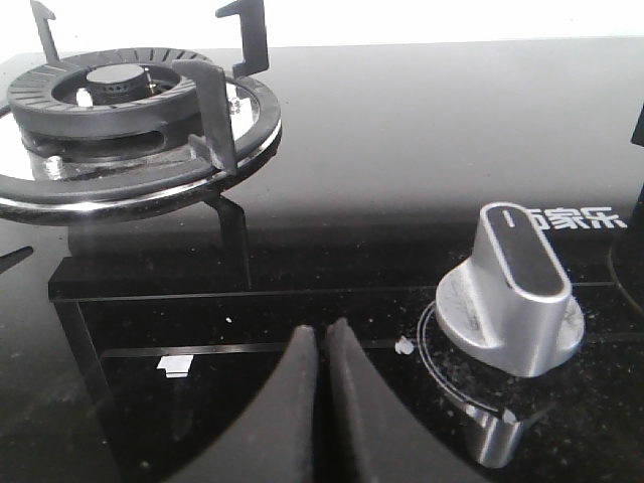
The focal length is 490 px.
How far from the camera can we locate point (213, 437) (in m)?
0.140

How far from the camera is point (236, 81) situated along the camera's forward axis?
0.357m

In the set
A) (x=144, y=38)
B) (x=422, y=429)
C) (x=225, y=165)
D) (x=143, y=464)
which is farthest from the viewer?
(x=144, y=38)

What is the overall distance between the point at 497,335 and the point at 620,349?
0.057m

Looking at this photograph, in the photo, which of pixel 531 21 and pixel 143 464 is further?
pixel 531 21

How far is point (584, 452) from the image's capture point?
13.5 cm

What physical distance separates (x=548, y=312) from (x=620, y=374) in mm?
55

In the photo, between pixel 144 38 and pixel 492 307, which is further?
pixel 144 38

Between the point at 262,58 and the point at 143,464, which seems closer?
the point at 143,464

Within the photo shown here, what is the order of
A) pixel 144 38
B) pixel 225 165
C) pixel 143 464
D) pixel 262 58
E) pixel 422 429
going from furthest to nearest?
pixel 144 38 > pixel 262 58 > pixel 225 165 > pixel 143 464 > pixel 422 429

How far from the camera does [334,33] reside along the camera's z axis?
0.553 m

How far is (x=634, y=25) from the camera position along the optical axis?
559mm

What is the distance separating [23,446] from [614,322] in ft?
0.631

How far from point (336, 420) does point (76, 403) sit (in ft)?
0.356

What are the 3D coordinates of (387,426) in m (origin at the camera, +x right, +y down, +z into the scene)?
(0.009, 0.028, 0.067)

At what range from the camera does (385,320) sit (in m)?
0.176

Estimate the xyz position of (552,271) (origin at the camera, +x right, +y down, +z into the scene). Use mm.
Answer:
(61, 13, 132)

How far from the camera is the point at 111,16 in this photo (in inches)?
21.04

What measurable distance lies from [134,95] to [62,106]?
1.57 inches

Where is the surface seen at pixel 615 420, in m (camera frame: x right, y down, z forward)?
(0.084, 0.057, 0.144)

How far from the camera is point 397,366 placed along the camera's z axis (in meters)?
0.159

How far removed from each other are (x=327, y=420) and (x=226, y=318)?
0.100m

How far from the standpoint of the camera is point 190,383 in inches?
6.25
